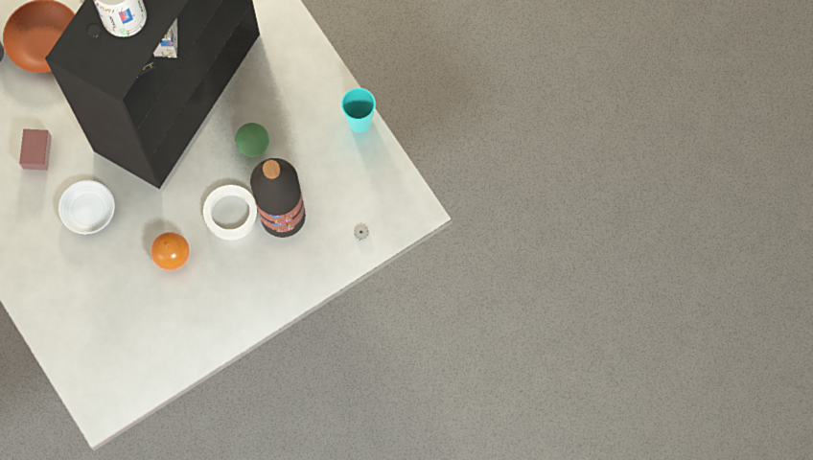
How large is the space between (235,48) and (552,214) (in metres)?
0.929

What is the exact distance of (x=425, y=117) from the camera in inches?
180.61

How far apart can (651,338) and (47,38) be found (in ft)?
4.845

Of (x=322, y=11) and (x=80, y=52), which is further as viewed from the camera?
(x=322, y=11)

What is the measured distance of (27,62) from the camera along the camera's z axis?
155.68 inches

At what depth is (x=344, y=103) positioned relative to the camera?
12.625ft

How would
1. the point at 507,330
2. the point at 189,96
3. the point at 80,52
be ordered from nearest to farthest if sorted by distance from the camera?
the point at 80,52 < the point at 189,96 < the point at 507,330

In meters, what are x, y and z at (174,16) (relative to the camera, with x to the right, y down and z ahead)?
(-0.396, -0.365, 3.433)

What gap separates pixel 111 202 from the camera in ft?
12.695

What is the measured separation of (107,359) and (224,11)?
2.286 feet

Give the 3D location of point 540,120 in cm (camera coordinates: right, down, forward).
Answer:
(30.6, -25.1, 458.3)

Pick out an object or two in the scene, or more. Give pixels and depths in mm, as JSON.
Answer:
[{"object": "ball", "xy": [252, 139], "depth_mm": 3852}, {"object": "bottle", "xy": [278, 197], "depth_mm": 3633}]

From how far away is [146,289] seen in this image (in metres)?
3.842

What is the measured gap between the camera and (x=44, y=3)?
156.48 inches

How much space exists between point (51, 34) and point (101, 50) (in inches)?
23.48

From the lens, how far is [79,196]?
3.887m

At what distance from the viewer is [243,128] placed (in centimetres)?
386.3

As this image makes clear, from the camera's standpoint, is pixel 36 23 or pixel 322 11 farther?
pixel 322 11
